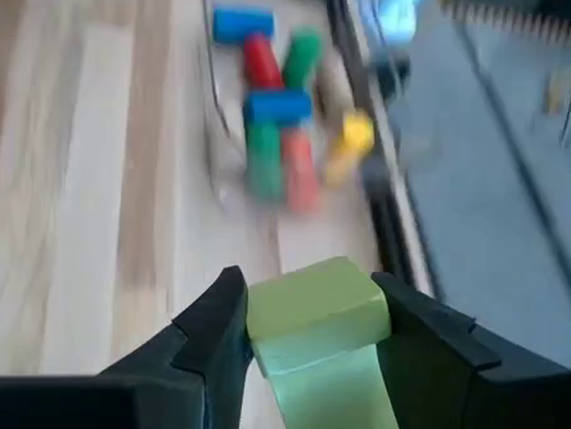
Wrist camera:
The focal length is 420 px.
**Question:** Assess if the light green block near (x=318, y=311) is at a larger distance from the camera than the spot at pixel (x=175, y=349). Answer yes or no.
**Answer:** yes

**Question:** Assess if the spot at pixel (x=476, y=36) is at a larger distance from the camera than the spot at pixel (x=102, y=324). Answer yes or no.
**Answer:** yes

**Question:** Assess if the spot at pixel (x=480, y=123) is at a larger distance from the camera than the spot at pixel (x=318, y=280). Answer yes or no.
**Answer:** yes

**Question:** Assess if the spot at pixel (x=136, y=199) is at a larger distance from the camera than the spot at pixel (x=526, y=200). Answer yes or no.
**Answer:** no

**Question:** Based on this photo, what's the distance between the spot at pixel (x=175, y=349) and the light green block near (x=318, y=311)?
**Answer:** 3.3 centimeters

**Question:** Estimate, in the real 3D scene, the distance from the spot at pixel (x=480, y=123) to the spot at pixel (x=476, y=36).
**Answer:** 60.0 centimeters

